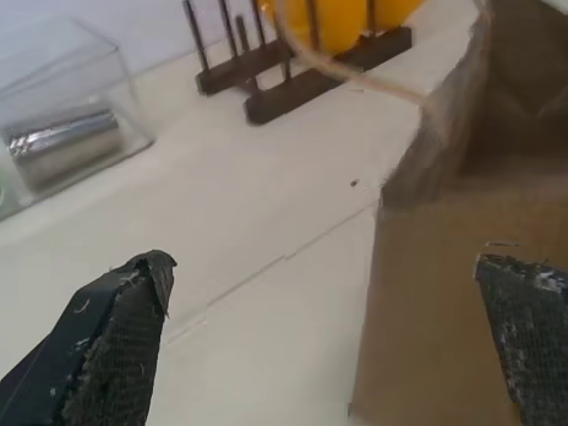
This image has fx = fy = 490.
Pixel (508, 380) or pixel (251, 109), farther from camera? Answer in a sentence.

Between pixel (508, 380) and pixel (251, 109), the greater distance from the camera belongs to pixel (251, 109).

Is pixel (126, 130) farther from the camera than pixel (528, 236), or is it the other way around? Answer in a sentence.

From the camera's viewpoint, the farther of pixel (126, 130) and pixel (528, 236) is pixel (126, 130).

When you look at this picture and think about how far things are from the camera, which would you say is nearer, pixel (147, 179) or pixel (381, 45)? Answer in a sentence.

Of pixel (147, 179) and pixel (381, 45), the one in front from the camera's view is pixel (147, 179).

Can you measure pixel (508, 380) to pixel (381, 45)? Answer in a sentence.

The segment joining pixel (508, 380) and pixel (381, 45) has a length of 44.5 cm.

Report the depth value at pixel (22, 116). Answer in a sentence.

From the viewpoint of this photo, pixel (22, 116) is 47.7 cm away.

